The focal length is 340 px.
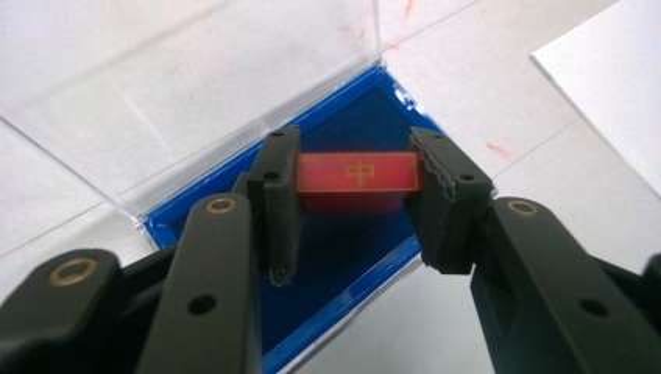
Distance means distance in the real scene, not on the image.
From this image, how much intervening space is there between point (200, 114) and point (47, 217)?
0.085 metres

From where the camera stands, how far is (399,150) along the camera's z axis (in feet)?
0.520

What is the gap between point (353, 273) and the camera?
14.0 centimetres

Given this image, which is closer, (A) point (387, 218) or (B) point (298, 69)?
(A) point (387, 218)

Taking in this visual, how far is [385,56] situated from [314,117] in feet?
0.213

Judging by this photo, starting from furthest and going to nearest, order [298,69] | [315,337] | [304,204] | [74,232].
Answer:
[298,69] > [74,232] > [315,337] > [304,204]

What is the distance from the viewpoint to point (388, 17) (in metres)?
0.200

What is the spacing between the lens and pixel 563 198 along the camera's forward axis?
170 millimetres

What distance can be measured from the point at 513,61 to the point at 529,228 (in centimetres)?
16.0

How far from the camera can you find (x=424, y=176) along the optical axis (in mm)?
97

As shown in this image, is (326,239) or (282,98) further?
(282,98)

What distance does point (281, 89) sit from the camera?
0.596ft

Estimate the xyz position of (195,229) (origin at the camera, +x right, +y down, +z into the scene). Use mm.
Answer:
(-28, 9, 70)

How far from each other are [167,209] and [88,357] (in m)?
0.097

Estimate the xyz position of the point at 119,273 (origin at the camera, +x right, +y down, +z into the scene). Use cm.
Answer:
(-3.9, 1.6, 6.2)

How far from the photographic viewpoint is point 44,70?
17.9 centimetres

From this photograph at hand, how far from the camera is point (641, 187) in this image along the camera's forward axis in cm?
17.3

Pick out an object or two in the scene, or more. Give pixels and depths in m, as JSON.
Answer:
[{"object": "blue tray", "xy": [354, 257], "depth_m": 0.142}, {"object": "red block", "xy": [356, 178], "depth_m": 0.100}]
